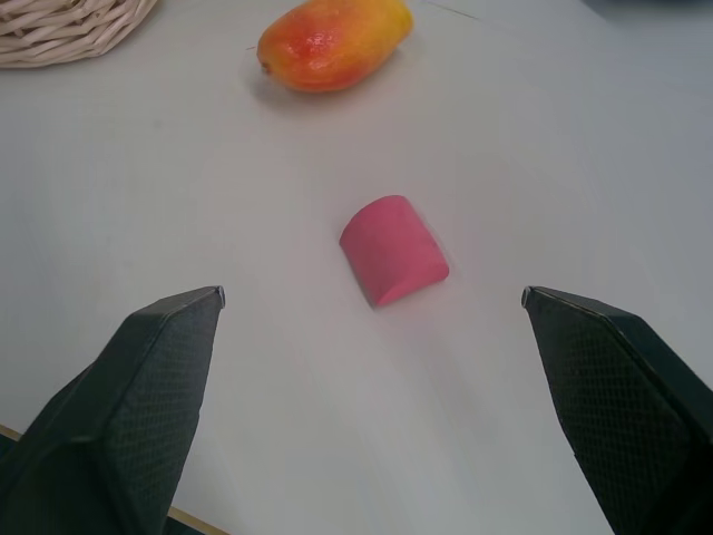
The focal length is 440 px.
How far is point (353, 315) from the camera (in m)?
0.24
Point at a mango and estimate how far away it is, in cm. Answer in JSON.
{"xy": [323, 47], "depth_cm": 27.0}
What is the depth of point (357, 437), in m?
0.21
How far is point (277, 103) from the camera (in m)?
0.31
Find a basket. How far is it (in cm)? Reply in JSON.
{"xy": [42, 32], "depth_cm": 27.7}
